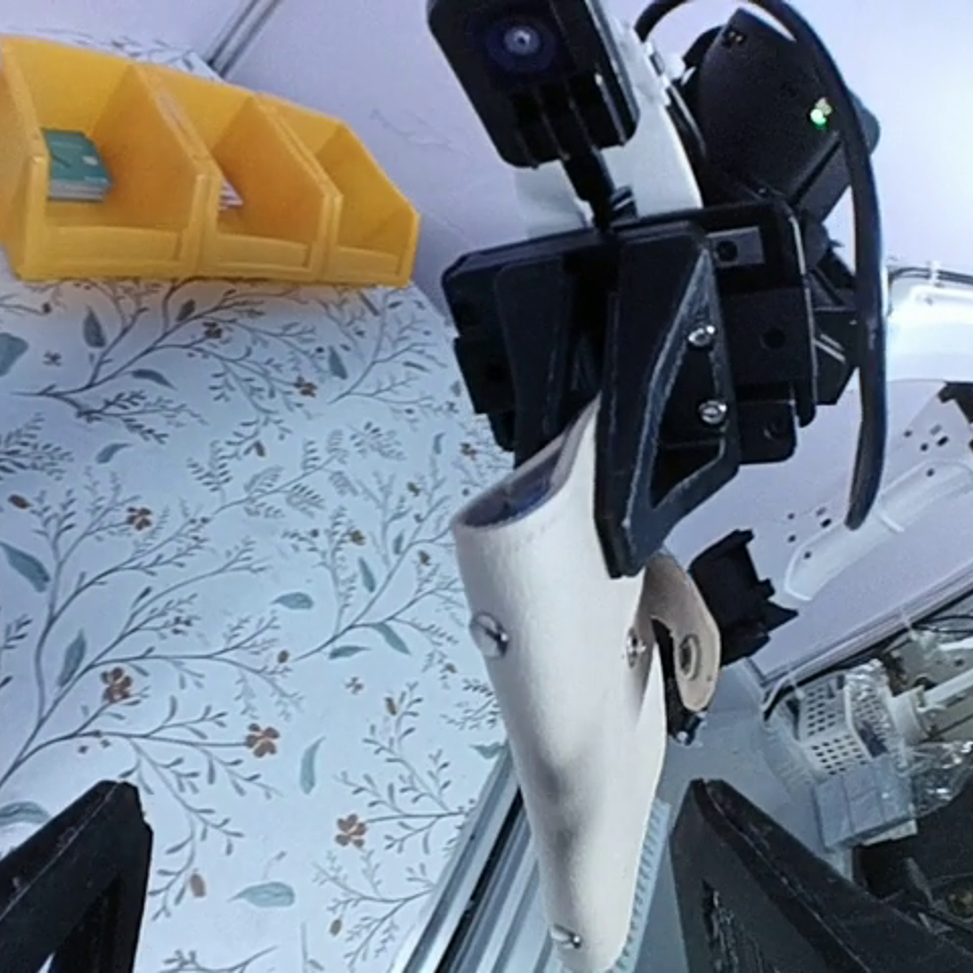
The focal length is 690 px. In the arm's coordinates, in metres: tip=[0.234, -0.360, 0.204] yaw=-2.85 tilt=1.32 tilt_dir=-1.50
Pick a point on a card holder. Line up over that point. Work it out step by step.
Card holder: pixel (578, 730)
Going straight down, the gripper lands at: (58, 905)
Offset right in the picture ~ 0.018 m
Offset up in the picture ~ 0.014 m
Picture right, in the arm's axes = (cos(yaw), sin(yaw)) = (cos(-2.85), sin(-2.85)) = (-0.958, -0.287)
Picture up, in the arm's axes = (-sin(yaw), cos(yaw)) = (0.287, -0.958)
Move = offset right * picture right + offset up * picture up = 0.018 * (-0.958, -0.287) + 0.014 * (0.287, -0.958) = (-0.013, -0.019) m
Goal = tip + move = (0.234, -0.360) + (-0.013, -0.019) = (0.221, -0.379) m
Distance to move = sqrt((-0.013)**2 + (-0.019)**2) = 0.023 m
Lined up to begin with (within 0.02 m)? 0.023 >= 0.02, so no
